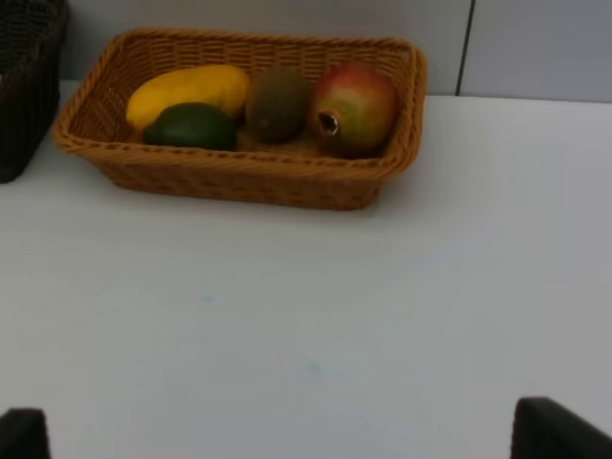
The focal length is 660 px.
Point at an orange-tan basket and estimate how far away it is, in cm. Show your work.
Location: (239, 177)
Endpoints: (60, 110), (421, 127)
Size in pixels = √((421 - 60)² + (127 - 110)²) = 361 px
Physical size ≈ 29.7 cm
Distance = focal length · physical size / size in pixels = 660 · 29.7 / 361 = 54.3 cm
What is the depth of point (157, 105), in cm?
59.5
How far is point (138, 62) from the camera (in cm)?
66.4
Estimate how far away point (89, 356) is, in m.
0.475
